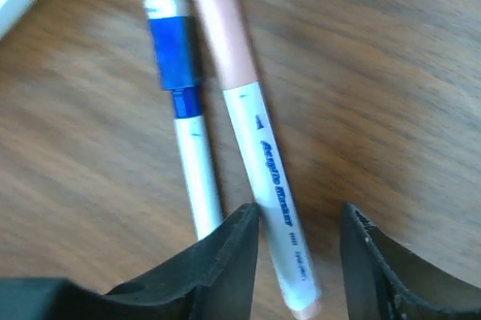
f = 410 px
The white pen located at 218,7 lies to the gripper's left.
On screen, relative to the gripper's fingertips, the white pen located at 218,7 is higher.
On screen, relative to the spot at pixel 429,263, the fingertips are higher.
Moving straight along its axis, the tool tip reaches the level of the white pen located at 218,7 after 3.6 cm.
